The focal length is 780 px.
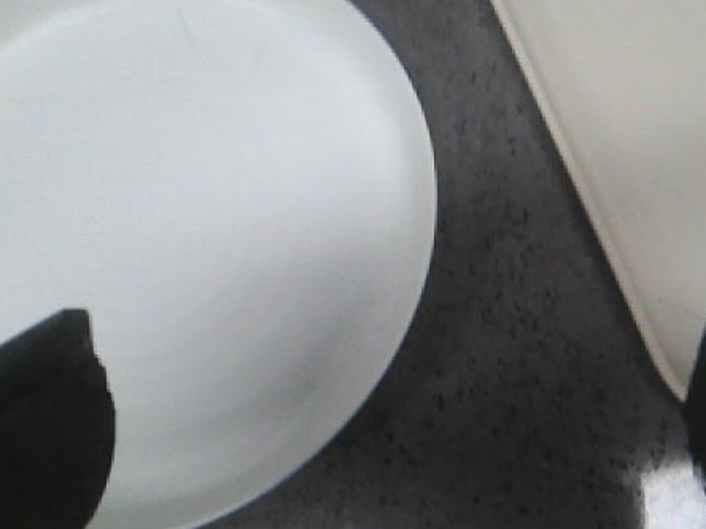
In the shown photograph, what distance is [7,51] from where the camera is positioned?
0.257m

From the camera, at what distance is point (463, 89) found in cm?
23.9

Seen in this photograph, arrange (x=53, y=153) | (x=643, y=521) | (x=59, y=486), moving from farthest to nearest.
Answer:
1. (x=53, y=153)
2. (x=643, y=521)
3. (x=59, y=486)

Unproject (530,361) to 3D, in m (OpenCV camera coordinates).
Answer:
(0.050, 0.027, 0.221)

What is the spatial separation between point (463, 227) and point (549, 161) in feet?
0.109

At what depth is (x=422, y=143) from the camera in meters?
0.217

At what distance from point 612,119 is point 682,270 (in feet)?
0.161

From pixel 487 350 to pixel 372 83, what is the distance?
0.281 ft

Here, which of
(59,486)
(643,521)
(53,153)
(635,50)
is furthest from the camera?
(53,153)

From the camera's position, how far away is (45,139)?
25.5 cm

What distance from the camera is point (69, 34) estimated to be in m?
0.257

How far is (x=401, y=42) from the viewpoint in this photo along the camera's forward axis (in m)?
0.246

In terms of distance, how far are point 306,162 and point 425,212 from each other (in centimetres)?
4.4

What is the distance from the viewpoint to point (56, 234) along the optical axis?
0.247 m

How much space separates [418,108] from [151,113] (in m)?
0.089

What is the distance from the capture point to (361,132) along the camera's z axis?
0.237m

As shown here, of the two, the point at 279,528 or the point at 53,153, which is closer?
the point at 279,528

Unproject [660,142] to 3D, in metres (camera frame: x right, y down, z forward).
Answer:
(0.091, -0.036, 0.225)

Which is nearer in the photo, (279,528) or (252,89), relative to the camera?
(279,528)

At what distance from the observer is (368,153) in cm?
23.6

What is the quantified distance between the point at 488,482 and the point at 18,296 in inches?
5.82

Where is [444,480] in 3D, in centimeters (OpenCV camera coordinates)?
(2.5, 5.9, 21.8)

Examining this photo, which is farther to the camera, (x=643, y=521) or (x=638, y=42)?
(x=638, y=42)
